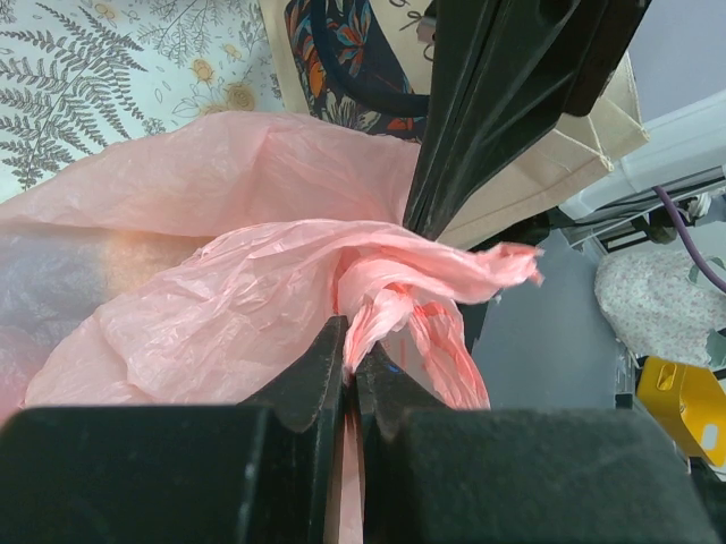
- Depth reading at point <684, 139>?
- 37.2 cm
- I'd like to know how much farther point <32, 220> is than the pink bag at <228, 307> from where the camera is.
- 5.8 cm
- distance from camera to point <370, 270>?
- 14.1 cm
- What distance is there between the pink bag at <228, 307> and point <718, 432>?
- 160.6 cm
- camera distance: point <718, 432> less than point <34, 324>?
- no
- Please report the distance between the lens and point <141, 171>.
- 21.8 cm
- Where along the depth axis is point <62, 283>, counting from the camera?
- 22.0 cm
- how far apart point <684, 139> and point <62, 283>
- 46.8 cm
